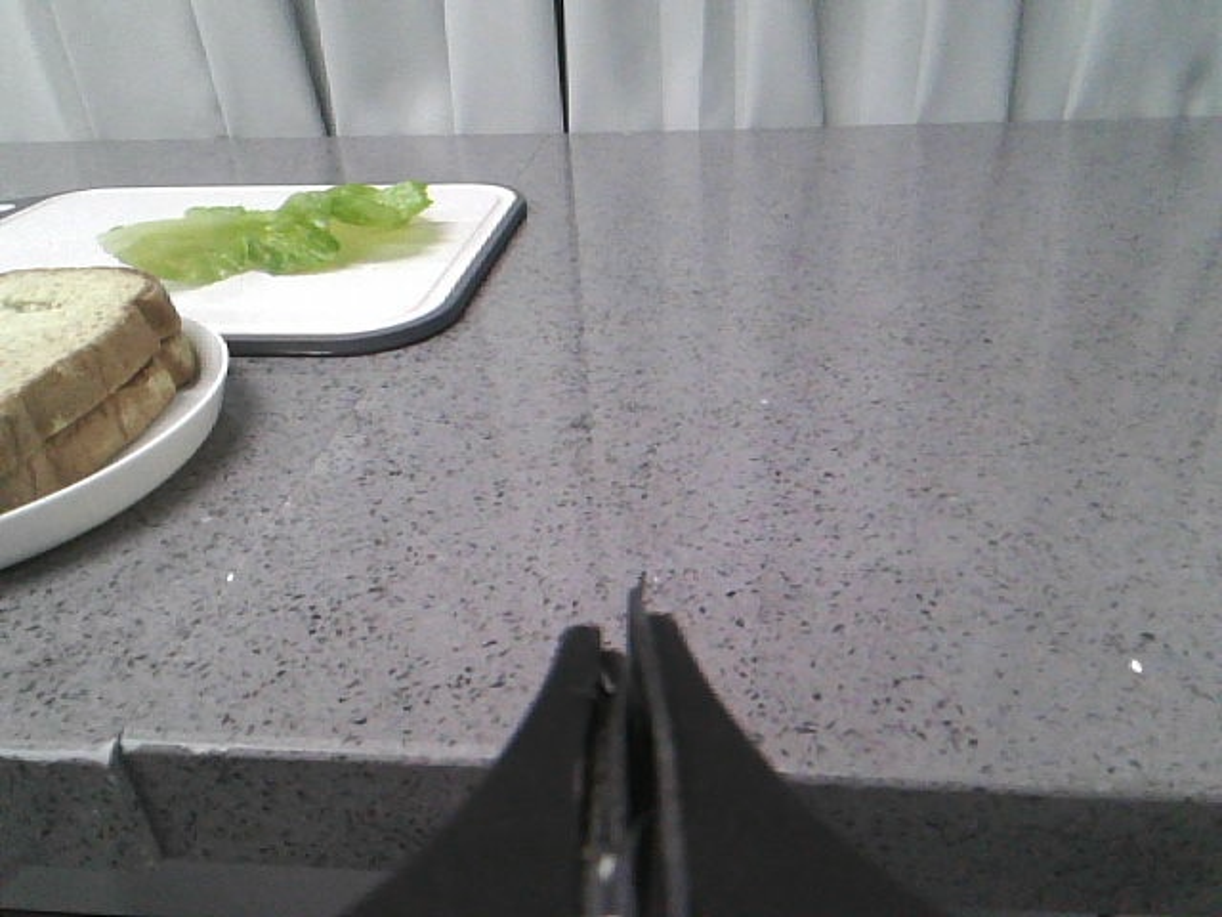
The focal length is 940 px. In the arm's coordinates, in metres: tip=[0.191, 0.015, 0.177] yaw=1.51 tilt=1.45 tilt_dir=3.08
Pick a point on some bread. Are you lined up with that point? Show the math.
Bread: at (96, 348)
Where the gripper would land if it went straight down: below the image
Gap right in the image ≈ -0.167 m
Gap up in the image ≈ 0.191 m
Image right, in the arm's axes = (cos(yaw), sin(yaw)) = (cos(1.51), sin(1.51)) = (0.061, 0.998)
Image up, in the arm's axes = (-sin(yaw), cos(yaw)) = (-0.998, 0.061)
Move = gap right × image right + gap up × image up = -0.167 × (0.061, 0.998) + 0.191 × (-0.998, 0.061) = (-0.201, -0.155) m
Goal = tip + move = (0.191, 0.015) + (-0.201, -0.155) = (-0.010, -0.140) m
Length of the move = √((-0.201)² + (-0.155)²) = 0.254 m
Lined up (within 0.02 m)? 0.254 ≥ 0.02, so no
